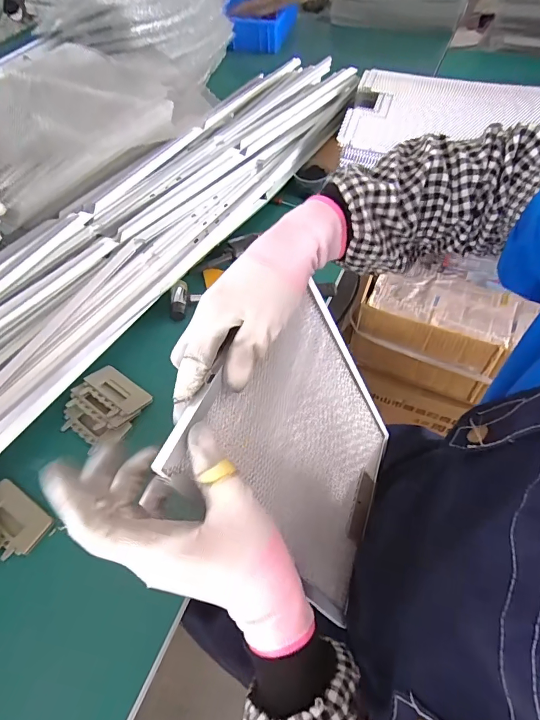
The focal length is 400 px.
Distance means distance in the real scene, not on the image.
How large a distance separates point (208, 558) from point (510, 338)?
0.729 metres

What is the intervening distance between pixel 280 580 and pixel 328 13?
1.303 metres

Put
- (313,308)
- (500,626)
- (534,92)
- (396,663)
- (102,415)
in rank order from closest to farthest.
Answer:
(500,626) → (396,663) → (313,308) → (102,415) → (534,92)

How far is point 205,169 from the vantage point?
63.3cm

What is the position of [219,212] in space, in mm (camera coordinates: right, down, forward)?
(-79, -232, 625)

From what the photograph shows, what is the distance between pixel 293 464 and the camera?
38.8 cm

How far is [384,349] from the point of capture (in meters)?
0.766

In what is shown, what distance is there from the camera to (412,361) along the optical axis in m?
0.753

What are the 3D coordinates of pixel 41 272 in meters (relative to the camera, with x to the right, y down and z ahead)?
(-0.304, -0.117, 0.528)

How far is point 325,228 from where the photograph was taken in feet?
0.980

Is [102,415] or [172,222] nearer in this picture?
[102,415]

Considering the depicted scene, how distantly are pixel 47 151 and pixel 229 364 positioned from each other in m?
0.458

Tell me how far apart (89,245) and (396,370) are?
1.893 feet

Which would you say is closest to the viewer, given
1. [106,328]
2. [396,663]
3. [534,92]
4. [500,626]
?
[500,626]

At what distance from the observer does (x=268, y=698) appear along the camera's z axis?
251 millimetres

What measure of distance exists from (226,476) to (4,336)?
40.9 cm

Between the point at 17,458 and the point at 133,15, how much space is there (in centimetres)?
78.2

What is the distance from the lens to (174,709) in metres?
1.067

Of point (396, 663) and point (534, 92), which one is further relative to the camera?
point (534, 92)

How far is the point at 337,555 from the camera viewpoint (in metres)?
0.455

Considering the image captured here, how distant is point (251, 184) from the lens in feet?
2.171

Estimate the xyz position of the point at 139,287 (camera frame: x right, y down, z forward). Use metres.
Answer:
(-0.181, -0.102, 0.554)

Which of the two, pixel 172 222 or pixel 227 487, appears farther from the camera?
pixel 172 222
